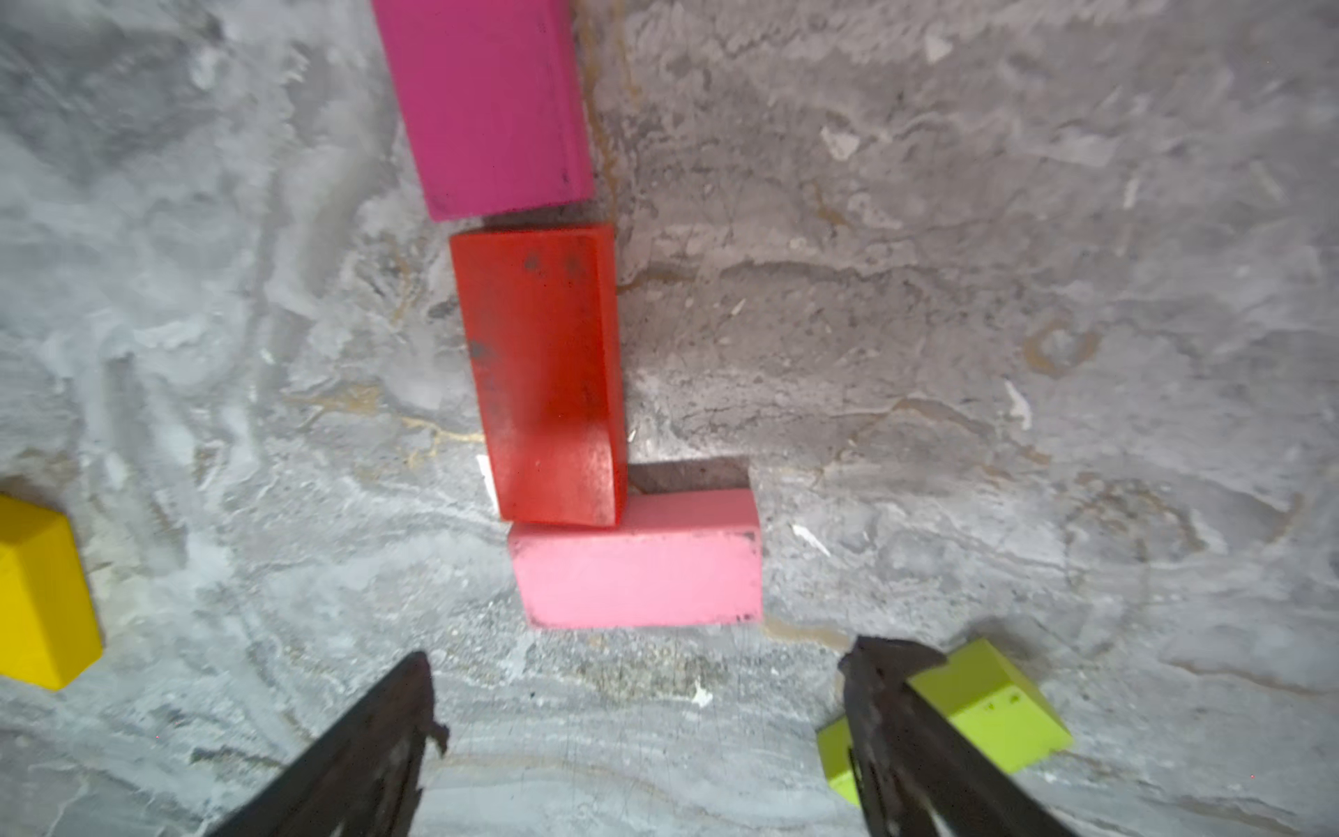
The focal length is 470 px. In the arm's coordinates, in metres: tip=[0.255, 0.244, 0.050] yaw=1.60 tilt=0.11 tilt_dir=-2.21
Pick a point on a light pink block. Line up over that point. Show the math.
Light pink block: pixel (637, 572)
Where the gripper would land: (653, 600)
Offset right in the image: about -0.004 m
Offset up in the image: about 0.007 m
Image right, in the arm's axes = (cos(yaw), sin(yaw)) = (cos(1.60), sin(1.60)) = (-0.029, 1.000)
Image up, in the arm's axes = (-sin(yaw), cos(yaw)) = (-1.000, -0.029)
Move = offset right * image right + offset up * image up = -0.004 * (-0.029, 1.000) + 0.007 * (-1.000, -0.029) = (-0.007, -0.004) m
Goal = tip + move = (0.255, 0.244) + (-0.007, -0.004) = (0.248, 0.240) m
Length of the move = sqrt((-0.007)^2 + (-0.004)^2) = 0.008 m
Already lined up (within 0.02 m)? 0.008 < 0.02, so yes
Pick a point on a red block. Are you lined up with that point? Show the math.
Red block: pixel (542, 371)
Where the gripper would land: (653, 600)
Offset right in the image: about -0.022 m
Offset up in the image: about 0.055 m
Image right, in the arm's axes = (cos(yaw), sin(yaw)) = (cos(1.60), sin(1.60)) = (-0.029, 1.000)
Image up, in the arm's axes = (-sin(yaw), cos(yaw)) = (-1.000, -0.029)
Move = offset right * image right + offset up * image up = -0.022 * (-0.029, 1.000) + 0.055 * (-1.000, -0.029) = (-0.054, -0.024) m
Goal = tip + move = (0.255, 0.244) + (-0.054, -0.024) = (0.201, 0.220) m
Length of the move = sqrt((-0.054)^2 + (-0.024)^2) = 0.059 m
Lined up (within 0.02 m)? 0.059 >= 0.02, so no
